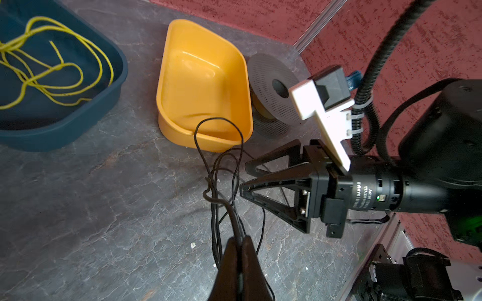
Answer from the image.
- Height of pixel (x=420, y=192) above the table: 9 inches
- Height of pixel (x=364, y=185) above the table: 8 inches
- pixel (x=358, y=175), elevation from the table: 8 inches
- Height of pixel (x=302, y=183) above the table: 7 inches
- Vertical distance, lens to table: 11 inches
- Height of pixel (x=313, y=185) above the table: 7 inches
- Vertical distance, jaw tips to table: 7 inches
